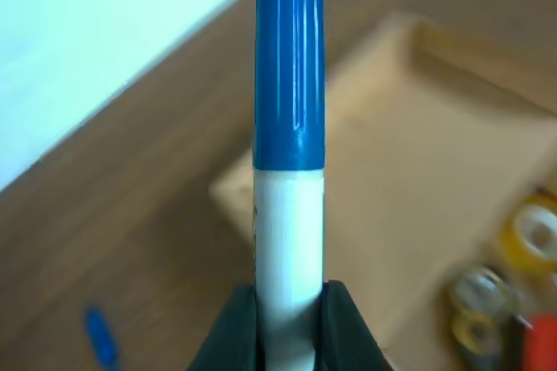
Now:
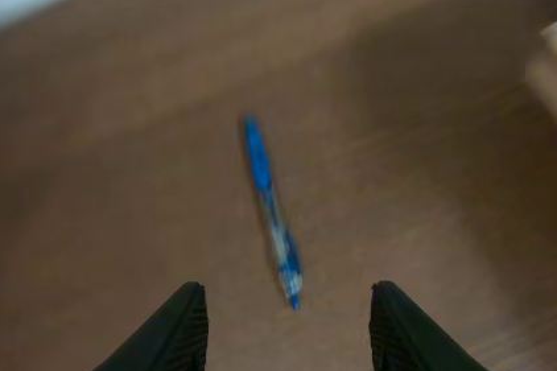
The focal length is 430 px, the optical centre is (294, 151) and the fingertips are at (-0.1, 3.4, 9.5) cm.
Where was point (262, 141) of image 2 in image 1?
[103, 325]
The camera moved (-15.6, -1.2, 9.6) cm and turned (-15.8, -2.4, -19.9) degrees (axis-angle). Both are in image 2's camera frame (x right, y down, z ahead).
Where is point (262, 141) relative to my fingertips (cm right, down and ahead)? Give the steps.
Same point in image 1: (103, 325)
Lens distortion: small
With the camera's turn undone = (103, 325) rotated by (15.8, 2.4, 19.9) degrees = (108, 133)
Parallax in x = 108 − 262 = -154 px
Pixels from centre = 108 − 294 = -186 px
Depth = (focal length × move right − pixels from centre × move ahead) / parallax = (430 × (-15.6) − (-186) × 9.6) / (-154) = (-6708 − (-1785.6)) / (-154) = -4922.4 / (-154) = 32.0 cm
Right of the camera = (x − centre x) × depth / focal length = (262 − 294) × 32.0 / 430 = -2.4 cm
Down from the camera = (y − centre y) × depth / focal length = (141 − 151) × 32.0 / 430 = -0.7 cm
From the fingertips = (right, down, depth) − fingertips = (-2.4, -0.7, 32.0) − (-0.1, 3.4, 9.5) = (-2.3, -4.1, 22.5) cm
Would closing now pinch that exact spot? no
